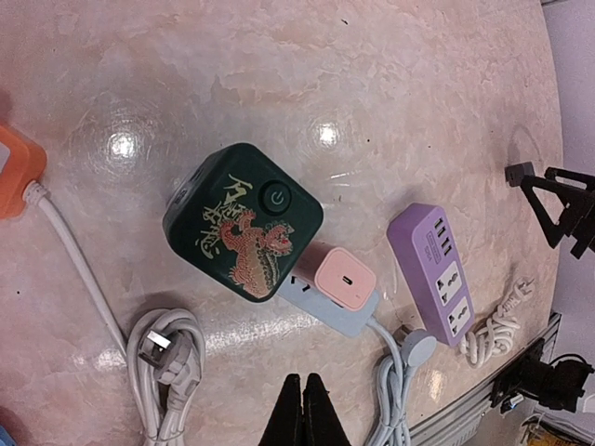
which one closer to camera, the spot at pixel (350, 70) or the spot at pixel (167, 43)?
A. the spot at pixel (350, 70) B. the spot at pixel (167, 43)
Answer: B. the spot at pixel (167, 43)
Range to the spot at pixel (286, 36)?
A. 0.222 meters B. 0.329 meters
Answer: A. 0.222 meters
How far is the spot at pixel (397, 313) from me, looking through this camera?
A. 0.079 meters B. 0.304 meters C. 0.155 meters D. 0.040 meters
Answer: B. 0.304 meters
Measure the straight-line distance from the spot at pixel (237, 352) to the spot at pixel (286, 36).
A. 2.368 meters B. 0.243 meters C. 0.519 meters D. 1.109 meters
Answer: B. 0.243 meters
